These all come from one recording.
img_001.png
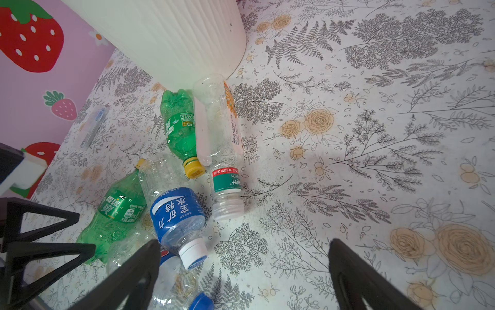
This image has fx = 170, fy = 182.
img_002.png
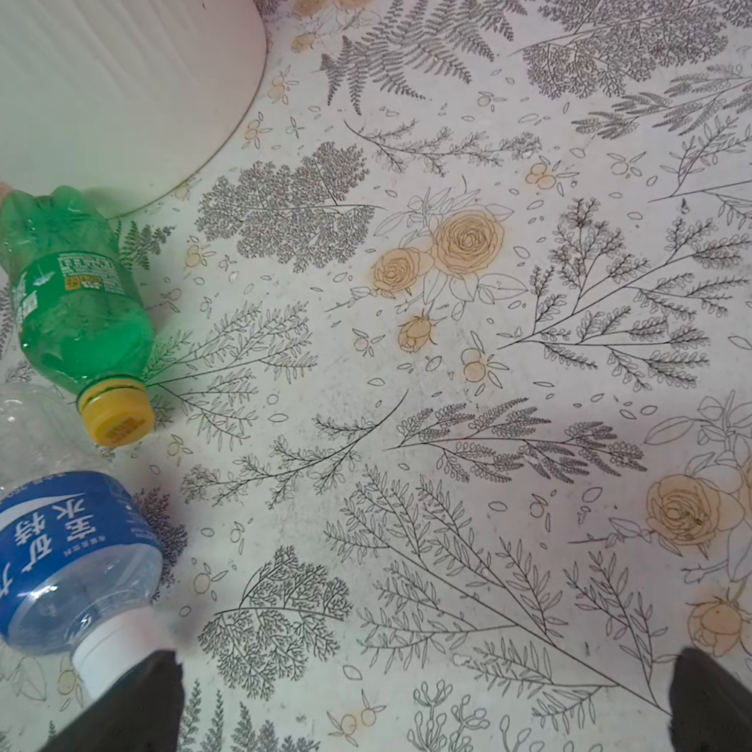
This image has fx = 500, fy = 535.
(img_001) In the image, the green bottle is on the left.
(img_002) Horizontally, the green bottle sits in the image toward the left.
